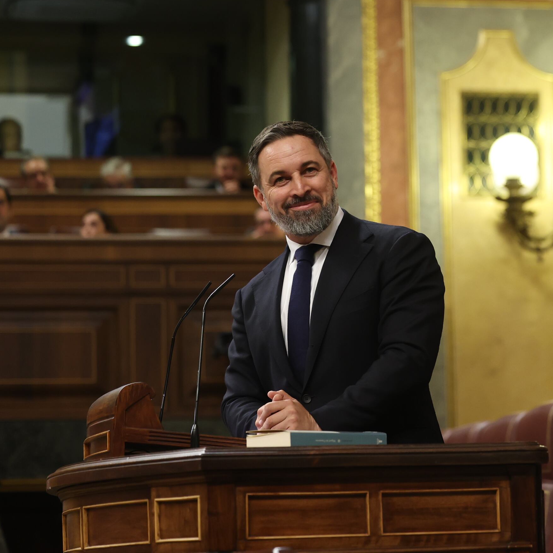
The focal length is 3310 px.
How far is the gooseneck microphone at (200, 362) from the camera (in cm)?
620.7
